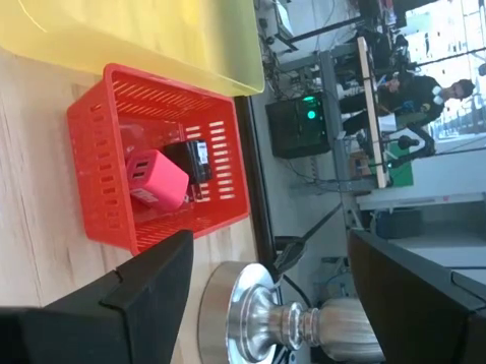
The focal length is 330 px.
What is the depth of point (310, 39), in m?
3.02
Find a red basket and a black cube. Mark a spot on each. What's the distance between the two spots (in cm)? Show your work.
Red basket: at (154, 174), depth ≈ 23.7 cm
Black cube: at (191, 161), depth ≈ 28.6 cm
Difference across the image ≈ 2.3 cm
Depth difference = 28.6 - 23.7 = 4.9 cm
Straight-line distance = √(difference across the image² + depth difference²) = √(2.3² + 4.9²) = 5.4 cm
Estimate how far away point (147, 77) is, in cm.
21.0
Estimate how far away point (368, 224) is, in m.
4.78
